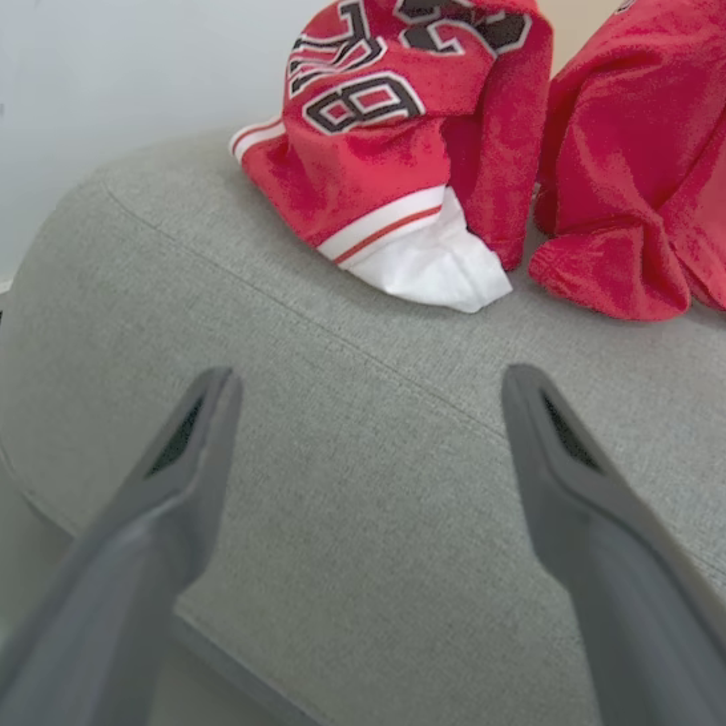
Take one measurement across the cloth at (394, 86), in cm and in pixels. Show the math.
True size ≈ 14.9 cm
Edge pixels: (304, 29), (535, 177)
Apparent size = √((535 - 304)² + (177 - 29)²) = 274 px
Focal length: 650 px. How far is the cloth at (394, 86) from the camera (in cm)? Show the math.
Distance = focal length · true size / apparent size = 650 · 14.9 / 274 = 35.3 cm
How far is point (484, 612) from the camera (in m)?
0.295
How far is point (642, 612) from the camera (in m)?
0.064
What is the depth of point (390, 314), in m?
0.325
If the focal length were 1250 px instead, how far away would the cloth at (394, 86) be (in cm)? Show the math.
Distance = focal length · true size / apparent size = 1250 · 14.9 / 274 = 68.0 cm
